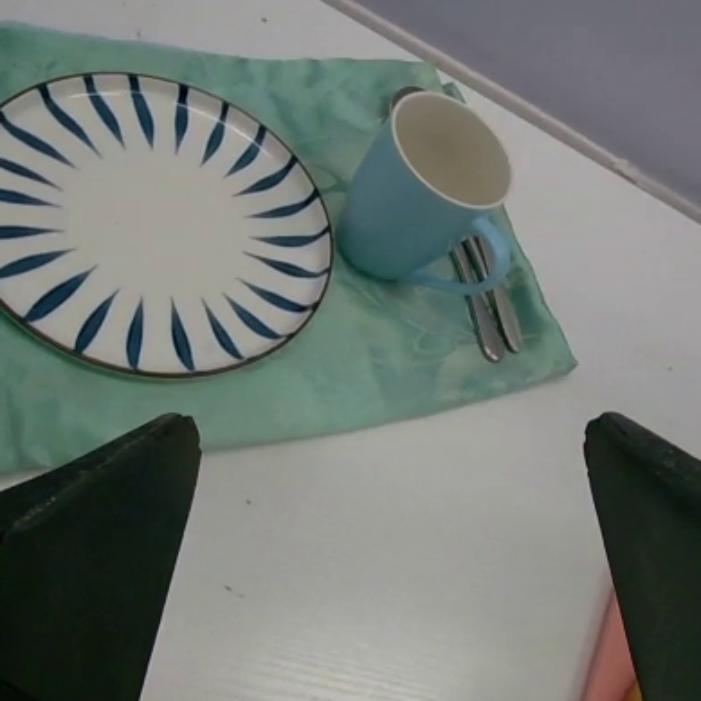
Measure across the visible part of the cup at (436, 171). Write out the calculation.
Actual span ≈ 11.5 cm
Opposite edges: (416, 284), (450, 97)
Span in pixels = √((450 − 416)² + (284 − 97)²) = 190 px
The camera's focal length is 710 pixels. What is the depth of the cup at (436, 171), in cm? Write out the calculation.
Depth = focal length × actual span ÷ span in pixels = 710 × 11.5 ÷ 190 = 43.0 cm
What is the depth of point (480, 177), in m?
0.43
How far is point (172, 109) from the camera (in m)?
0.44
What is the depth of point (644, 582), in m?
0.12
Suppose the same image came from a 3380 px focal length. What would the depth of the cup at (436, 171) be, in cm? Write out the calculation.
Depth = focal length × actual span ÷ span in pixels = 3380 × 11.5 ÷ 190 = 204.6 cm
